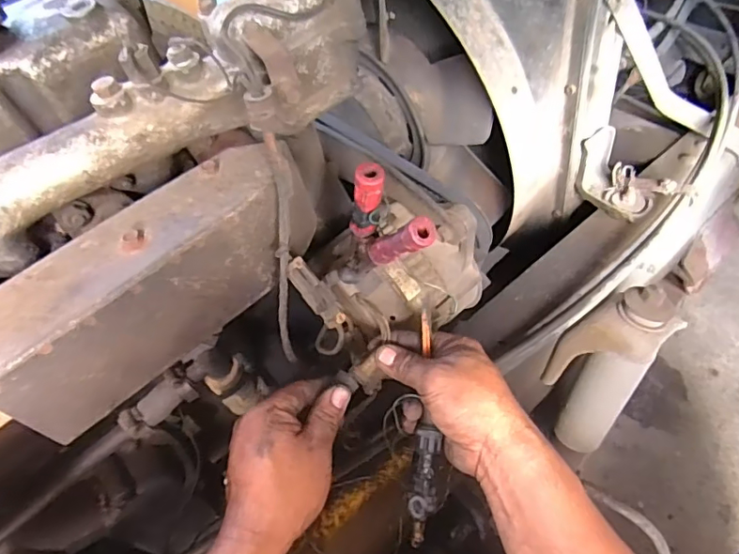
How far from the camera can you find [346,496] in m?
0.555

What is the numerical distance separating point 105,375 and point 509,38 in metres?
0.552

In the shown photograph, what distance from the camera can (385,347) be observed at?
1.501ft

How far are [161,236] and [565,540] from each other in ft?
1.178

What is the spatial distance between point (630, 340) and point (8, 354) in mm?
604

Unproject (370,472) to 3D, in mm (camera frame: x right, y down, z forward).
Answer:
(1, 209, 569)

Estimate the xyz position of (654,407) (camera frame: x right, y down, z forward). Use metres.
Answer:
(0.823, 0.378, 1.501)

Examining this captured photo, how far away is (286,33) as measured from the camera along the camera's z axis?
42.4 centimetres

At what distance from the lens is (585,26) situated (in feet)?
1.907

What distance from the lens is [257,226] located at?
0.444 m

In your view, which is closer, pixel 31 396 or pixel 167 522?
pixel 31 396

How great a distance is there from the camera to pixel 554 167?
0.734 metres

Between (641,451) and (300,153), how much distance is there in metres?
1.396

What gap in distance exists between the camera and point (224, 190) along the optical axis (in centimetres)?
43.0

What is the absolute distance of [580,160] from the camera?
73.0 centimetres

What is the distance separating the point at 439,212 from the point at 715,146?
19.39 inches

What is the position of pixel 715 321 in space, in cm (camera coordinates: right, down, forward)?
(107.1, 13.8, 160.5)

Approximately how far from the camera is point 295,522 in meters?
0.376

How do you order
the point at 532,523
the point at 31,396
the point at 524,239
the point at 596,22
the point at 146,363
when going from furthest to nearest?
the point at 524,239
the point at 596,22
the point at 146,363
the point at 31,396
the point at 532,523

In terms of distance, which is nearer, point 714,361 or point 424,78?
point 424,78

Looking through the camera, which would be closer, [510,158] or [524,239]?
[510,158]

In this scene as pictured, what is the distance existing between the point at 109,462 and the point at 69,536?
3.07 inches

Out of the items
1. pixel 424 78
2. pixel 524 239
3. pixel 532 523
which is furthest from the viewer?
pixel 524 239
